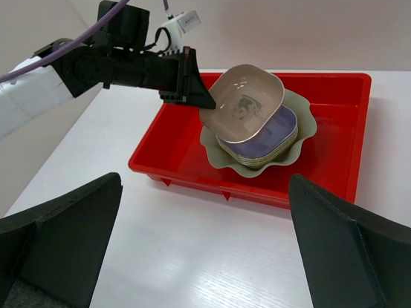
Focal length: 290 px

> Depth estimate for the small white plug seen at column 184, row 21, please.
Around 0.465 m.
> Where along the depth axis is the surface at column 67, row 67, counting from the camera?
Around 0.371 m.
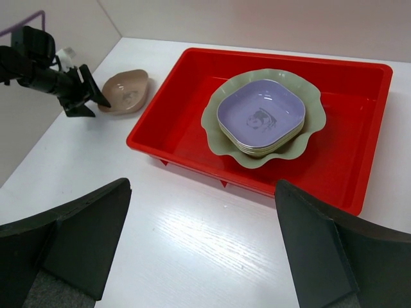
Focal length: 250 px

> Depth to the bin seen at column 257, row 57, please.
Around 0.532 m.
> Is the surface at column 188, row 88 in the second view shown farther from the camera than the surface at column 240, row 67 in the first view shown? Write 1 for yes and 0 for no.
1
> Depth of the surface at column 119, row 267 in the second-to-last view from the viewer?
Around 0.574 m.
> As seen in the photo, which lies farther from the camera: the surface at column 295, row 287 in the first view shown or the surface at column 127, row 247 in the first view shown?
The surface at column 127, row 247 in the first view shown.
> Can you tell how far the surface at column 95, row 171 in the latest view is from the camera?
Around 0.604 m.
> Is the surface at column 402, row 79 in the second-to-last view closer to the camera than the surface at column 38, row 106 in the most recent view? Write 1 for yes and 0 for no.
1
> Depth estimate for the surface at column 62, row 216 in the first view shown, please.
Around 0.095 m.
